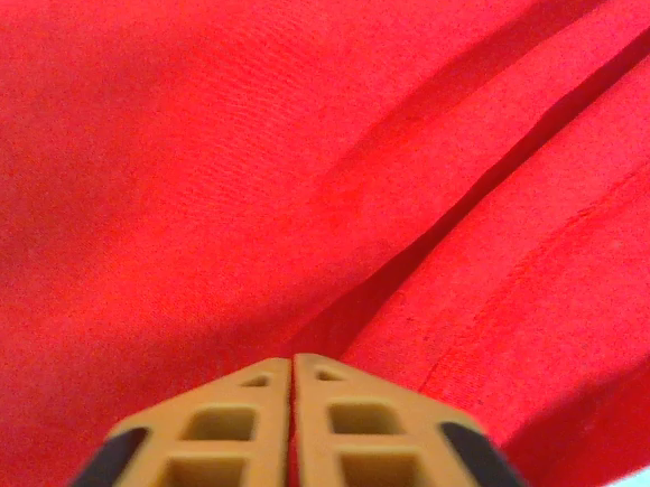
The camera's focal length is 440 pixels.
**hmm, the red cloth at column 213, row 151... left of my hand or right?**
Looks like left.

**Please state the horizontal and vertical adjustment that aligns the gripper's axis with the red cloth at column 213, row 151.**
It's 0.022 m to the left and 0.033 m up.

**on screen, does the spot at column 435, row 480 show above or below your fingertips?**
The spot at column 435, row 480 appears below the fingertips in the picture.

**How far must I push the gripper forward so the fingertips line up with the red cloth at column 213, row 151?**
It's 0.051 m.

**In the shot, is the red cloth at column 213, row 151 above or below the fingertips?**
In the shot, the red cloth at column 213, row 151 is above the fingertips.

